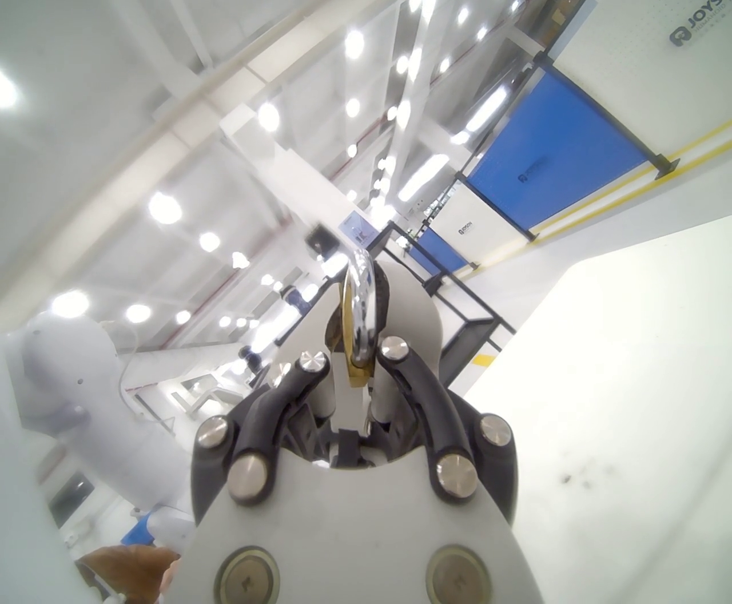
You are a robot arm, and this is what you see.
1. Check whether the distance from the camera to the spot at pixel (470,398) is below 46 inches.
Yes
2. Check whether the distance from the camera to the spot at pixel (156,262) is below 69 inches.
No
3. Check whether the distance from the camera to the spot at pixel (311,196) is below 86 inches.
No
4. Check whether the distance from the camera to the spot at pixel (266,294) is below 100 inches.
No
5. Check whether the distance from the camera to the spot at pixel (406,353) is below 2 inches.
No
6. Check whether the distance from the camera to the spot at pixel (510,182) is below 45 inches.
No
